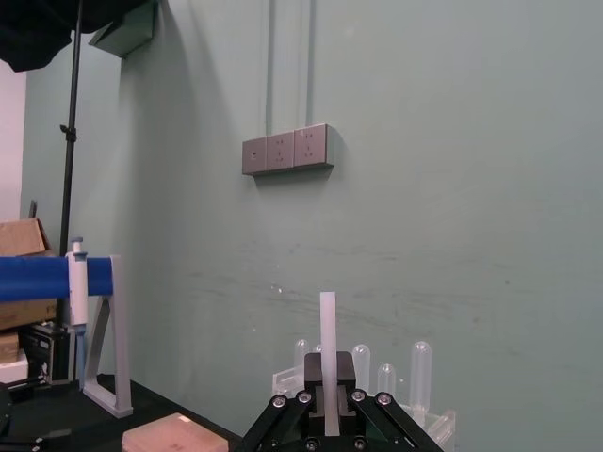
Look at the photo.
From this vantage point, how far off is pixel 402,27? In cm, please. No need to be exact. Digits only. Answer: 73
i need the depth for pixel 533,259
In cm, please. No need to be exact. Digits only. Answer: 58
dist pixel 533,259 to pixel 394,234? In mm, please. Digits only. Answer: 240
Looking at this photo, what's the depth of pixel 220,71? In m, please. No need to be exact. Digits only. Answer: 1.09
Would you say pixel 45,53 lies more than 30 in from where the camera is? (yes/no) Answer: Yes.
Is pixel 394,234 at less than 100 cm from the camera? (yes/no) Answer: Yes.
